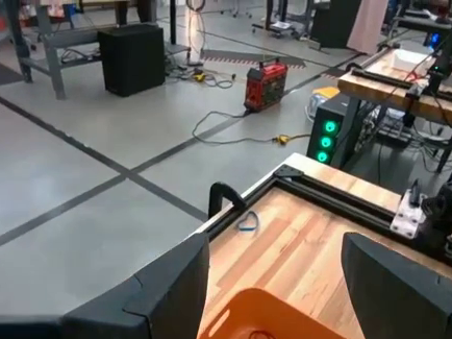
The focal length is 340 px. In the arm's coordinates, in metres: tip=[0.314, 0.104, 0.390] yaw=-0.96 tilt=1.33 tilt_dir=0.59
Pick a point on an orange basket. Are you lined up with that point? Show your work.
Orange basket: pixel (257, 313)
Spot straight below the gripper: below the image
Error right in the image ≈ 0.034 m
Error up in the image ≈ 0.241 m
Image right, in the arm's axes = (cos(yaw), sin(yaw)) = (cos(-0.96), sin(-0.96)) = (0.574, -0.819)
Image up, in the arm's axes = (-sin(yaw), cos(yaw)) = (0.819, 0.574)
Move = error right × image right + error up × image up = 0.034 × (0.574, -0.819) + 0.241 × (0.819, 0.574) = (0.217, 0.110) m
Goal = tip + move = (0.314, 0.104) + (0.217, 0.110) = (0.531, 0.214) m
Distance to move = √(0.217² + 0.110²) = 0.243 m
Lined up (within 0.02 m)? 0.243 ≥ 0.02, so no
